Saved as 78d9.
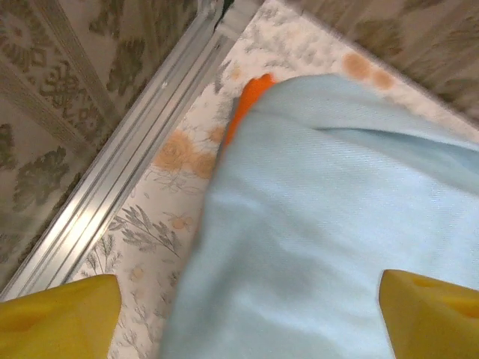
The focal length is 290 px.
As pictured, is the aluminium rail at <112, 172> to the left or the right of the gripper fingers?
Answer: left
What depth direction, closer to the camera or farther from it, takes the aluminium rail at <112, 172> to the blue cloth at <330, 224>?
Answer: closer
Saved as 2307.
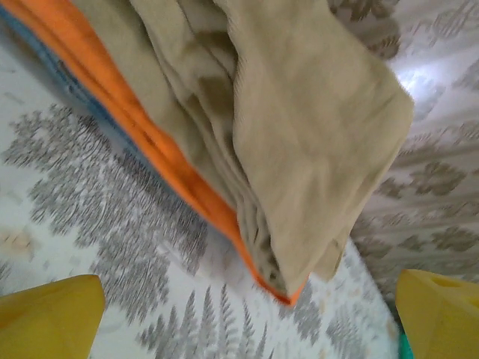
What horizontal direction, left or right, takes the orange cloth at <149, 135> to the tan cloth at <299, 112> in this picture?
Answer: right
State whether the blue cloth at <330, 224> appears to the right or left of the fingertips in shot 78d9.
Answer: right
